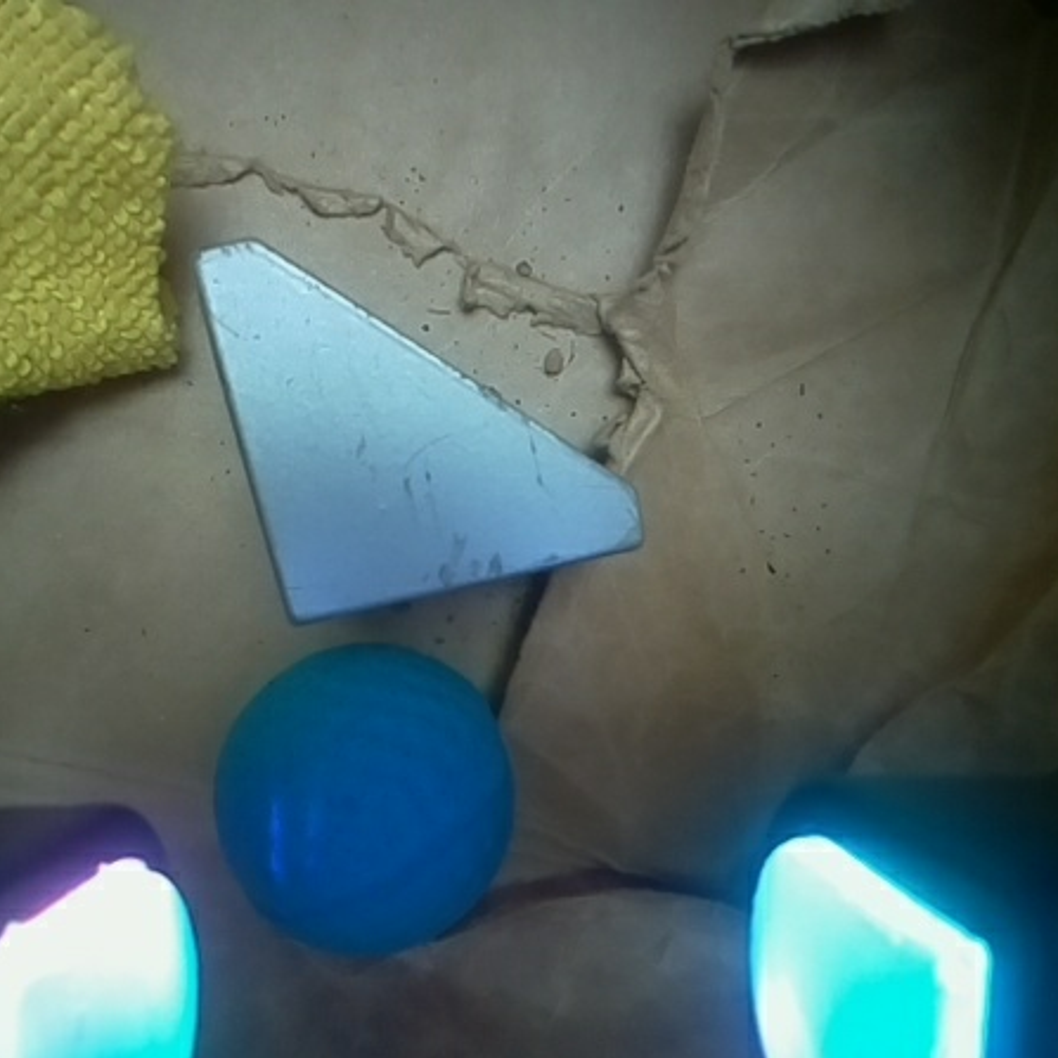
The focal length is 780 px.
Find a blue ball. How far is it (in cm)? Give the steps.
Pixel: (365, 803)
Edge pixels: (364, 644), (364, 955)
Apparent span = 955 - 644 = 311 px
Real span ≈ 4.0 cm
Depth = focal length · real span / apparent span = 780 · 4.0 / 311 = 10.0 cm
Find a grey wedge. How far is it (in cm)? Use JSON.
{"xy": [398, 439], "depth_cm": 8.9}
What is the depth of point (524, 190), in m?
0.11
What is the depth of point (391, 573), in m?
0.09
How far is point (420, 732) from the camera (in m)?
0.10
